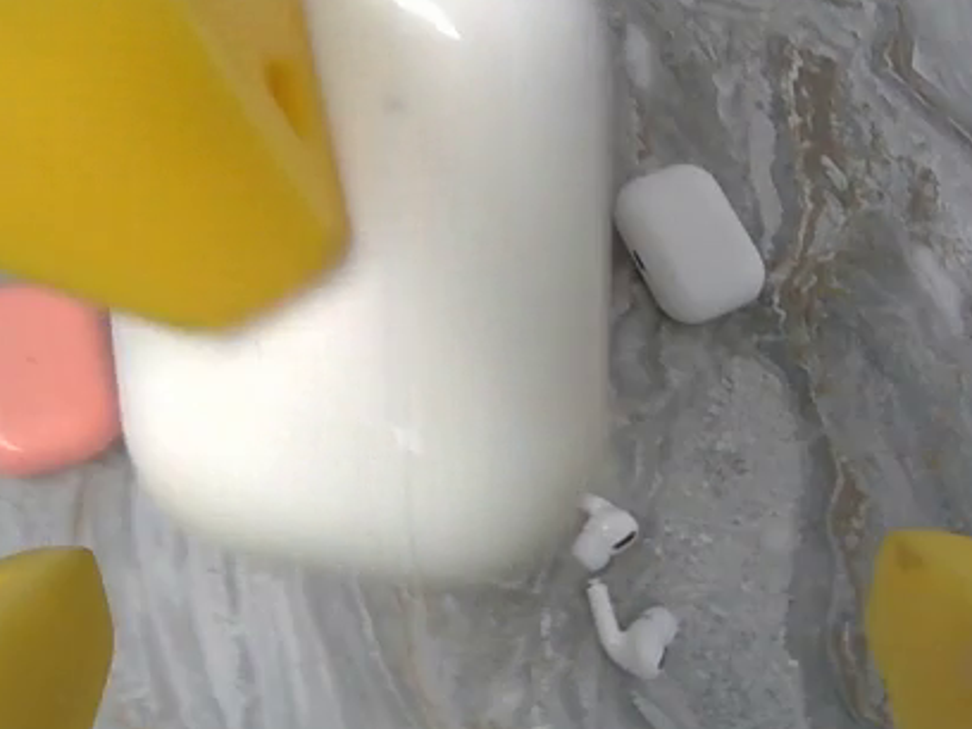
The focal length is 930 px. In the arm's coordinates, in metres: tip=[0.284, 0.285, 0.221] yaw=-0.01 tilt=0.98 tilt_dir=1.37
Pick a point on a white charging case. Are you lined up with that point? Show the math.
White charging case: at (451, 256)
Going straight down, the gripper lands at: (488, 583)
Gap right in the picture ~ -0.010 m
Gap up in the picture ~ 0.023 m
Picture right, in the arm's axes = (cos(yaw), sin(yaw)) = (cos(-0.01), sin(-0.01)) = (1.000, -0.010)
Picture up, in the arm's axes = (-sin(yaw), cos(yaw)) = (0.010, 1.000)
Move = gap right * picture right + gap up * picture up = -0.010 * (1.000, -0.010) + 0.023 * (0.010, 1.000) = (-0.010, 0.023) m
New position = tip + move = (0.284, 0.285) + (-0.010, 0.023) = (0.274, 0.308) m
Distance to move = sqrt((-0.010)**2 + 0.023**2) = 0.025 m
Lined up (within 0.02 m)? 0.025 >= 0.02, so no
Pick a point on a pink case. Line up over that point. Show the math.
Pink case: at (32, 379)
Going straight down, the gripper lands at: (488, 583)
Gap right in the picture ~ -0.086 m
Gap up in the picture ~ 0.077 m
Picture right, in the arm's axes = (cos(yaw), sin(yaw)) = (cos(-0.01), sin(-0.01)) = (1.000, -0.010)
Picture up, in the arm's axes = (-sin(yaw), cos(yaw)) = (0.010, 1.000)
Move = gap right * picture right + gap up * picture up = -0.086 * (1.000, -0.010) + 0.077 * (0.010, 1.000) = (-0.085, 0.078) m
New position = tip + move = (0.284, 0.285) + (-0.085, 0.078) = (0.199, 0.363) m
Distance to move = sqrt((-0.085)**2 + 0.078**2) = 0.115 m
Lined up before the move (within 0.02 m)? 0.115 >= 0.02, so no
